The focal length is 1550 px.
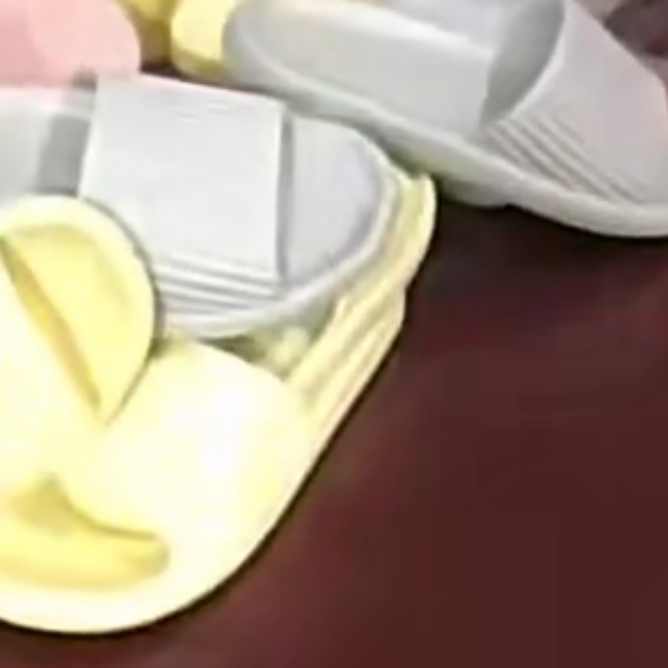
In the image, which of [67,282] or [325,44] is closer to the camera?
[67,282]

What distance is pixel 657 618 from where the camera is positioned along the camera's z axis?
0.773 metres

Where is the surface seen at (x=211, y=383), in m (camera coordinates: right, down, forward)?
(-0.051, 0.020, 0.645)

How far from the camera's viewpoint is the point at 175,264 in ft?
2.052

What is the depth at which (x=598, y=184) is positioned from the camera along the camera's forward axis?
2.545ft

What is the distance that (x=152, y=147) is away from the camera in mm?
627

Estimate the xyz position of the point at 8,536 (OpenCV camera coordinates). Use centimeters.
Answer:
(-13.3, 8.2, 63.8)

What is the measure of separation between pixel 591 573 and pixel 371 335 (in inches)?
6.55

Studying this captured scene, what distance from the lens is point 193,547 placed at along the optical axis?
0.644 meters

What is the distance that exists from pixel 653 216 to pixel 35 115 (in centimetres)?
32.6

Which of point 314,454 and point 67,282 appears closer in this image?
point 67,282

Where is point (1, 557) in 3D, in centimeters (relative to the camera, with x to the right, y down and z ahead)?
(-13.6, 9.1, 63.9)

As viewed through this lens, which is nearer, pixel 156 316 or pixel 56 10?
pixel 156 316

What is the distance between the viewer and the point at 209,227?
630mm

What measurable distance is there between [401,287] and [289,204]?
9.0cm

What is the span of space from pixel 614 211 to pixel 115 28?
28.4 centimetres

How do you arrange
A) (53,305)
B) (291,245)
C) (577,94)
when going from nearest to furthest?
(53,305)
(291,245)
(577,94)

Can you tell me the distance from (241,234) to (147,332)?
0.055 metres

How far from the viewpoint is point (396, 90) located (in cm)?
79.2

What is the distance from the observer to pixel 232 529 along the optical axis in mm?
651

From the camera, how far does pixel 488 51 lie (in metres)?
0.820

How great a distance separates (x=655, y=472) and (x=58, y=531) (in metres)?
0.315

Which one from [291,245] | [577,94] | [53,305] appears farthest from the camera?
[577,94]
